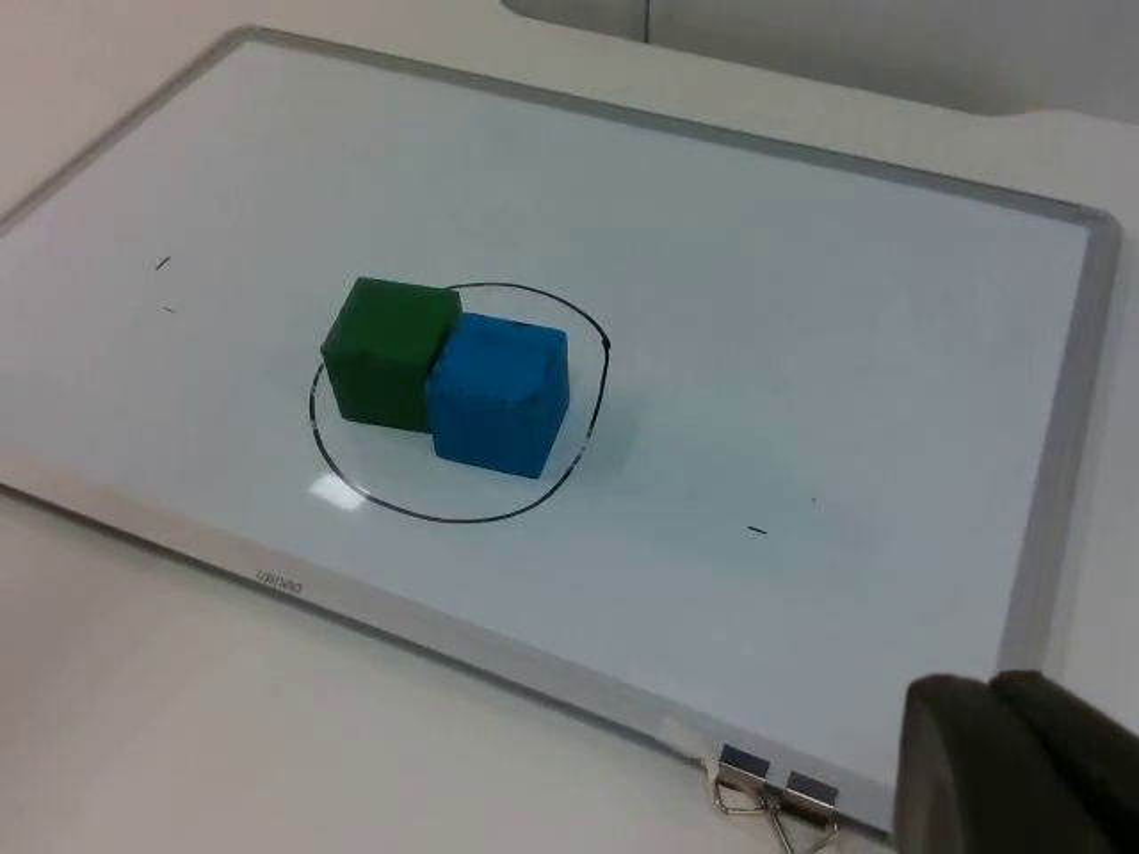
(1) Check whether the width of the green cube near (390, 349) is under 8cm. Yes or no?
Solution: Yes.
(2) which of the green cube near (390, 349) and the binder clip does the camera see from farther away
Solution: green cube
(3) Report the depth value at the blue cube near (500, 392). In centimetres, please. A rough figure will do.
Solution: 45
